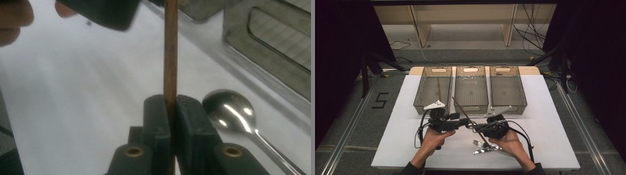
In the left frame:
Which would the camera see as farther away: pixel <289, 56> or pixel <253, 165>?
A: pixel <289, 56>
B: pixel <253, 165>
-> A
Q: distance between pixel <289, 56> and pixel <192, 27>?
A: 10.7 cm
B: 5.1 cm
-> A
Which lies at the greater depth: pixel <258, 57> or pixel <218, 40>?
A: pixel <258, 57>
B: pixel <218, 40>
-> B
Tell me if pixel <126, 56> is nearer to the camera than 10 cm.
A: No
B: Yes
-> A
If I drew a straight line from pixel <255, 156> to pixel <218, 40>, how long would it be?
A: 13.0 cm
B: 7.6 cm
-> A
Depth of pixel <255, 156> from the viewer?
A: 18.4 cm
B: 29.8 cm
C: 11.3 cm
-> A
